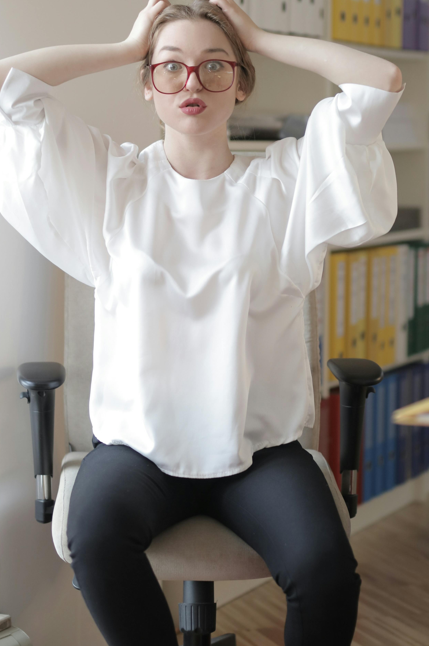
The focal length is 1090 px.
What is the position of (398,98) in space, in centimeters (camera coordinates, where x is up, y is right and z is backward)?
(37, 30, -176)

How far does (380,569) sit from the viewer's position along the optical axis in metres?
2.95

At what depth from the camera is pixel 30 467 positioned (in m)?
2.14

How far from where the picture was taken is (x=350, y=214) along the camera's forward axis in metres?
1.78

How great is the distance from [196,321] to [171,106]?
14.4 inches

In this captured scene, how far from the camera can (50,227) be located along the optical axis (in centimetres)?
184

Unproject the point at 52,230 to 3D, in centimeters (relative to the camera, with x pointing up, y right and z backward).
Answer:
(16, -27, -185)

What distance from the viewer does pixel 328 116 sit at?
1791 millimetres

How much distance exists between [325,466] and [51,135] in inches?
29.6

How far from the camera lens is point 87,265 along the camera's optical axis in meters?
1.88

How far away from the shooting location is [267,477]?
1776 millimetres

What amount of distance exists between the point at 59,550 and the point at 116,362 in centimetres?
32

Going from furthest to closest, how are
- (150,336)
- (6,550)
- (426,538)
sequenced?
(426,538), (6,550), (150,336)

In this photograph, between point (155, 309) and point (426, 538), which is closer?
point (155, 309)

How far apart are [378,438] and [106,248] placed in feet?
5.49

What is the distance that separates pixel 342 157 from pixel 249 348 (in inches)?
13.8

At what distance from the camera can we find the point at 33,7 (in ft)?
6.64

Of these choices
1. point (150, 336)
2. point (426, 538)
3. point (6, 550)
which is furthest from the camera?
point (426, 538)

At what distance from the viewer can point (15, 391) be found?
81.7 inches

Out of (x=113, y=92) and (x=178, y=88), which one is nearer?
(x=178, y=88)

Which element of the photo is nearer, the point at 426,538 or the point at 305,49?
the point at 305,49

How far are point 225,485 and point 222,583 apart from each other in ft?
3.16

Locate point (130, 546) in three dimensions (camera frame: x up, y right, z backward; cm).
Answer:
(-34, -13, -167)
